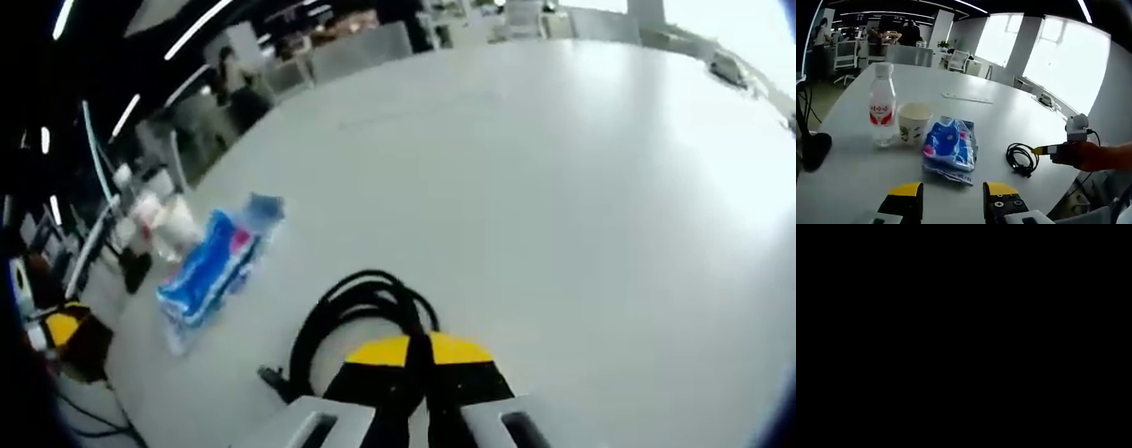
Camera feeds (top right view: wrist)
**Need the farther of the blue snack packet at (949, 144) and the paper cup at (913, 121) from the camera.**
blue snack packet

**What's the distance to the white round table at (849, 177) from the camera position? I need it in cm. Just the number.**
17.5

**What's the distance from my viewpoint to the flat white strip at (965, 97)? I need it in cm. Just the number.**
65.2

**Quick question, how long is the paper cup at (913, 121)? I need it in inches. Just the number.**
3.7

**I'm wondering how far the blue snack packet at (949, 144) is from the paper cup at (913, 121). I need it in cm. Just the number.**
10.2

